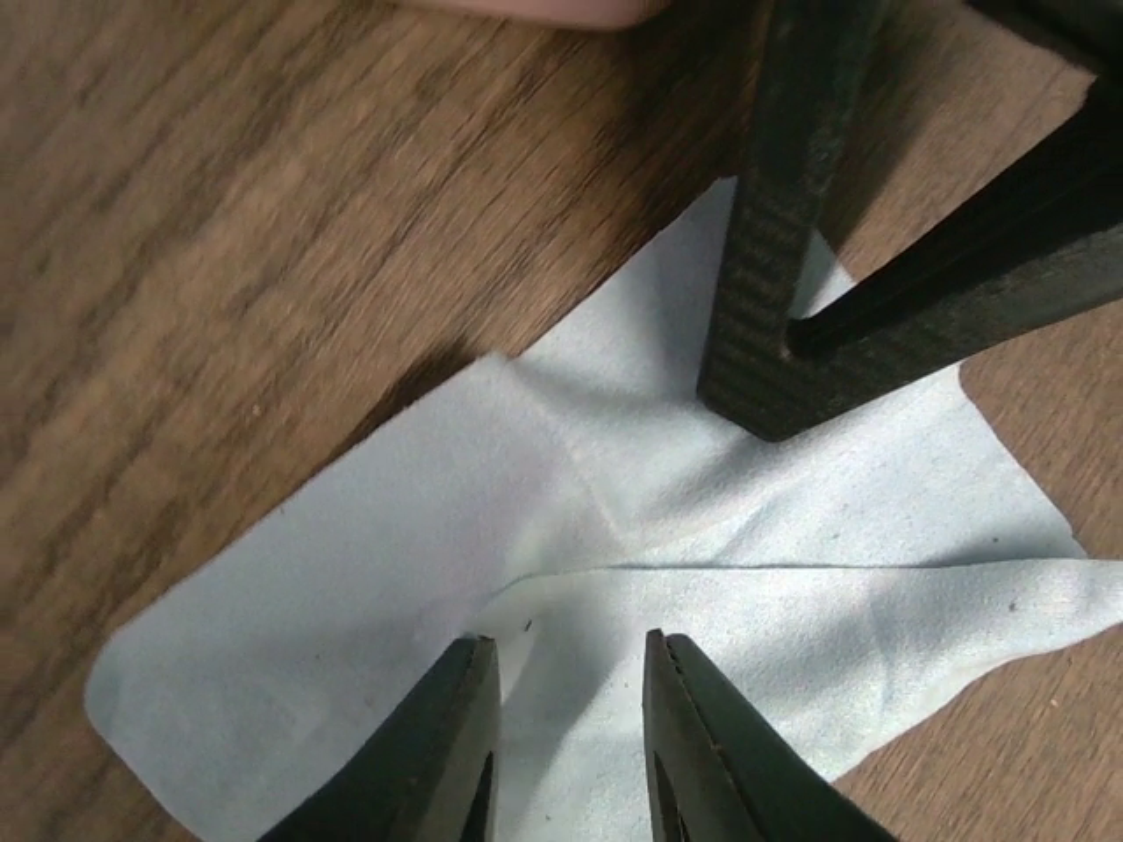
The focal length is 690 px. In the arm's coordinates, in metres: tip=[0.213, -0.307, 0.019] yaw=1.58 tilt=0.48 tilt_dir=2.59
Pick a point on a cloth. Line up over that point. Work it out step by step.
Cloth: pixel (555, 507)
Where the gripper would land: (554, 650)
Error right in the image ≈ 0.000 m
Error up in the image ≈ 0.022 m
Image right, in the arm's axes = (cos(yaw), sin(yaw)) = (cos(1.58), sin(1.58)) = (-0.009, 1.000)
Image up, in the arm's axes = (-sin(yaw), cos(yaw)) = (-1.000, -0.009)
Move = error right * image right + error up * image up = 0.000 * (-0.009, 1.000) + 0.022 * (-1.000, -0.009) = (-0.022, 0.000) m
New position = tip + move = (0.213, -0.307) + (-0.022, 0.000) = (0.191, -0.307) m
Distance to move = sqrt((-0.022)^2 + 0.000^2) = 0.022 m
Lined up before the move (within 0.02 m)? 0.022 >= 0.02, so no
